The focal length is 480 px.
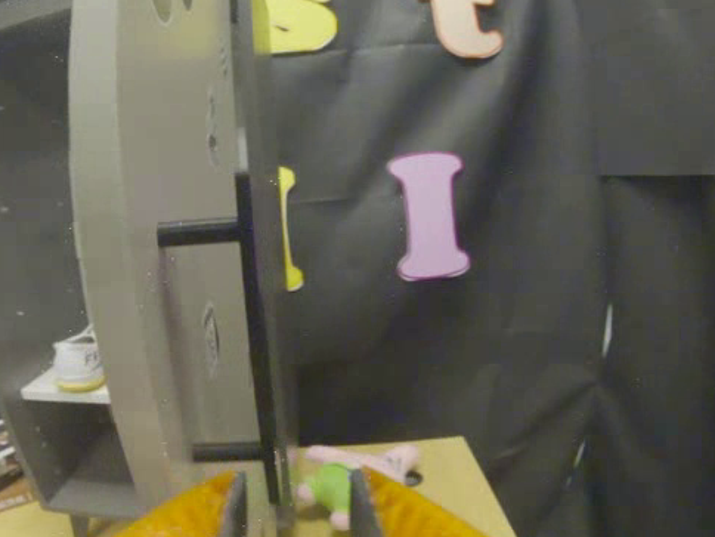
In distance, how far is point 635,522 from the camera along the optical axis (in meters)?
0.843

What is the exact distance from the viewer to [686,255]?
2.499ft

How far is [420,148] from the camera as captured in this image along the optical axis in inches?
38.35

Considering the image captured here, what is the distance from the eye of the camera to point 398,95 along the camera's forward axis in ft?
3.111

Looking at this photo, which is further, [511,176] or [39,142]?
[511,176]

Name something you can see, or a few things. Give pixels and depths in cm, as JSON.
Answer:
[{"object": "white shoe", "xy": [77, 360], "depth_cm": 52.0}, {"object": "grey shoe cabinet", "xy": [3, 237], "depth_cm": 51.2}]

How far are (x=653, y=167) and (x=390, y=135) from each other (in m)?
0.559

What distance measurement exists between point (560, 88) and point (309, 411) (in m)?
1.039

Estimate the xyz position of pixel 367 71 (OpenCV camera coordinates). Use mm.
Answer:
(33, -484, 946)

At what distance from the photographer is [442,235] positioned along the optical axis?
3.266ft

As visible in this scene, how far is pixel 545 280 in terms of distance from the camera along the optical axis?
3.344 ft

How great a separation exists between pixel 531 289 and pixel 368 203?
42.4cm

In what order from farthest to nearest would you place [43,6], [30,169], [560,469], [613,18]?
[560,469], [613,18], [30,169], [43,6]

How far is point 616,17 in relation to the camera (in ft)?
2.542

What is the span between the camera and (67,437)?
2.040 feet

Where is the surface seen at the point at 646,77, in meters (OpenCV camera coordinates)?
(0.605, -0.443, 0.756)

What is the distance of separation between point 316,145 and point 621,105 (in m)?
0.675
